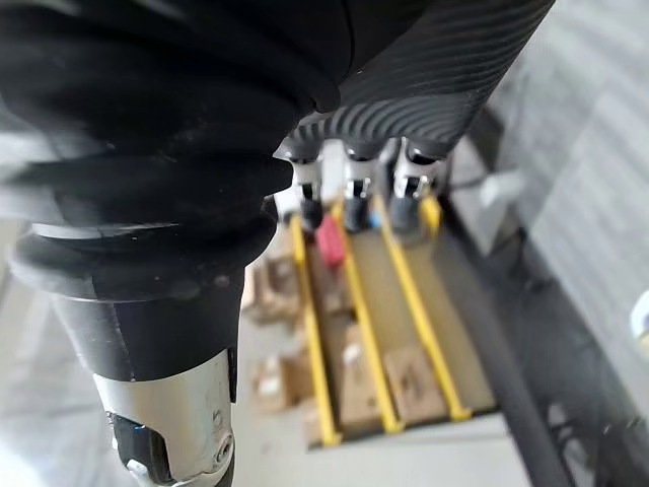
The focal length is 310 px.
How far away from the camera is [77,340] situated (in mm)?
69

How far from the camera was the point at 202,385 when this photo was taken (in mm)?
85

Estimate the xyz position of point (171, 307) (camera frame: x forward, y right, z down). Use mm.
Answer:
(68, -32, 11)

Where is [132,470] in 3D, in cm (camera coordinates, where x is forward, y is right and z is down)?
(8.9, -5.4, 6.3)

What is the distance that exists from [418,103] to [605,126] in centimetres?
117.9

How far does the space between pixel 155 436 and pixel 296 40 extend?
10.2 cm

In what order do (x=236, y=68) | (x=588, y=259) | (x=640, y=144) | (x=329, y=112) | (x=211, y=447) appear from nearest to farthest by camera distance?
1. (x=236, y=68)
2. (x=329, y=112)
3. (x=211, y=447)
4. (x=640, y=144)
5. (x=588, y=259)

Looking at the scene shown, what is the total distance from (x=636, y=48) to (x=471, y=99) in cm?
107.3

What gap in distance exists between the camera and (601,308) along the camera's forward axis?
109.8cm

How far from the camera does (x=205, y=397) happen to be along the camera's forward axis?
87 millimetres

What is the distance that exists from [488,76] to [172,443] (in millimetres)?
129

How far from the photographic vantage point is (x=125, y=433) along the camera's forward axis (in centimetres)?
8.5

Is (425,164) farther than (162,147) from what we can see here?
Yes

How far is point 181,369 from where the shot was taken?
7.8 cm

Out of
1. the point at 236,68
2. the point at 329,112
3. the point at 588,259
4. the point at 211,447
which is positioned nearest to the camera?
the point at 236,68

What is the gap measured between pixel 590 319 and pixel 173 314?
1575 millimetres

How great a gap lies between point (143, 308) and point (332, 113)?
0.062 meters

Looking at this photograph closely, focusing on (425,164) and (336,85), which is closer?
(336,85)

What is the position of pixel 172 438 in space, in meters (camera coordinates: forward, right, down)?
(0.089, -0.042, 0.053)

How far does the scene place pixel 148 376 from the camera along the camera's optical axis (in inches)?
2.96

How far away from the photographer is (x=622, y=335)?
1.030 m

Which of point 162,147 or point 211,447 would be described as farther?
point 211,447

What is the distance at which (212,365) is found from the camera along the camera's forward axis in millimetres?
83
